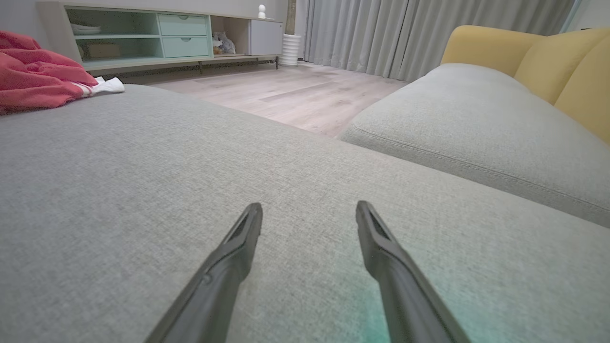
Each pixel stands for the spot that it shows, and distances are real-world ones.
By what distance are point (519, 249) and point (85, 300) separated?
8.59 inches

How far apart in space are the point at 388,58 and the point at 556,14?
1682 millimetres

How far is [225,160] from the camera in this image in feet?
0.599

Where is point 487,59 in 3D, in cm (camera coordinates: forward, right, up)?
(195.0, 156.3, 113.0)

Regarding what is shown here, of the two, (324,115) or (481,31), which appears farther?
(481,31)

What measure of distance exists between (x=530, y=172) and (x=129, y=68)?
2555 millimetres

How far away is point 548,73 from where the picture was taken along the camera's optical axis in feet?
3.731

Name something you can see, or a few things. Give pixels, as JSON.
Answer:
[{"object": "garment", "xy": [38, 72]}]

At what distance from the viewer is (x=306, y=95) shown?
191.8cm

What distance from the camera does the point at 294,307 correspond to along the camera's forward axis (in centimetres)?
9.1

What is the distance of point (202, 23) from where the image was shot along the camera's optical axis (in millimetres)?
1854

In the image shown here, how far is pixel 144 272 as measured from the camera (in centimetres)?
9.8

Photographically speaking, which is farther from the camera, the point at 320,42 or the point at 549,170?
the point at 320,42

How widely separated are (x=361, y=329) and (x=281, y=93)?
2.004m

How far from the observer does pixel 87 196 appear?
13.4 centimetres

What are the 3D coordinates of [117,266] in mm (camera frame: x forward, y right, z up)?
(99, -81, -33)

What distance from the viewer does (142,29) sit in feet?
5.547

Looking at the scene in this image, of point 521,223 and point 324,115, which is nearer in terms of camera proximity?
point 521,223
